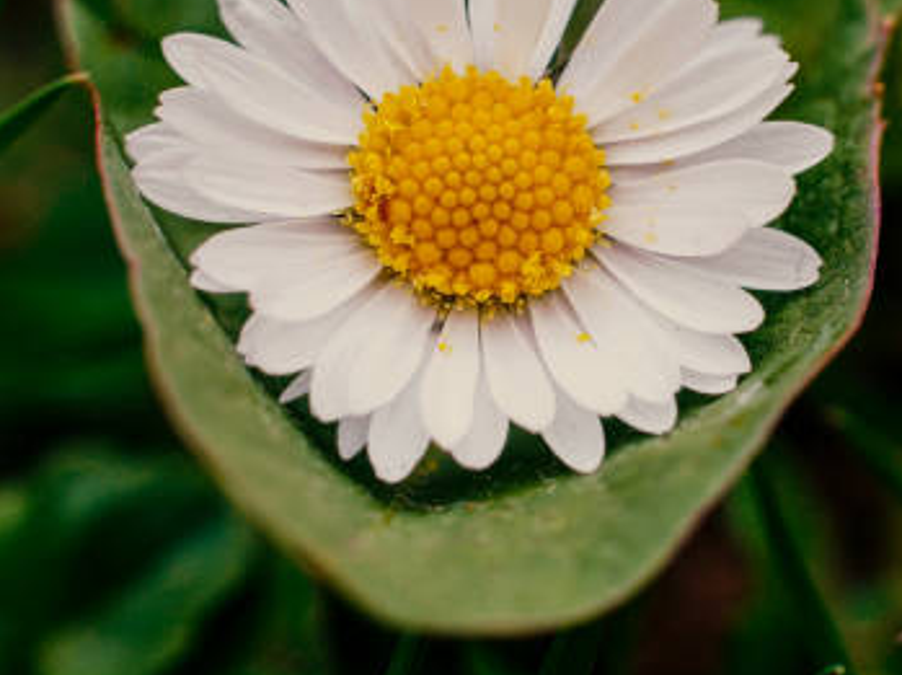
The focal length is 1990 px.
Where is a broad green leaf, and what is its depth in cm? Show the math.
Pixel: (518, 505)
Opposite edges: (177, 420), (828, 358)
Size in pixels = √((828 - 177)² + (420 - 358)²) = 654 px
Real size ≈ 1.9 cm
Depth = focal length · real size / size in pixels = 1990 · 1.9 / 654 = 5.8 cm
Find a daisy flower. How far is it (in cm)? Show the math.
Pixel: (484, 174)
Opposite edges: (158, 107), (820, 262)
Size in pixels = √((820 - 158)² + (262 - 107)²) = 680 px
Real size ≈ 2.2 cm
Depth = focal length · real size / size in pixels = 1990 · 2.2 / 680 = 6.4 cm
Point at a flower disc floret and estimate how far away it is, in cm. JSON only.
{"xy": [479, 187], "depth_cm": 6.4}
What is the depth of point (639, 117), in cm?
6.6
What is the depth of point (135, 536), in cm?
8.0
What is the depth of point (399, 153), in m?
0.06
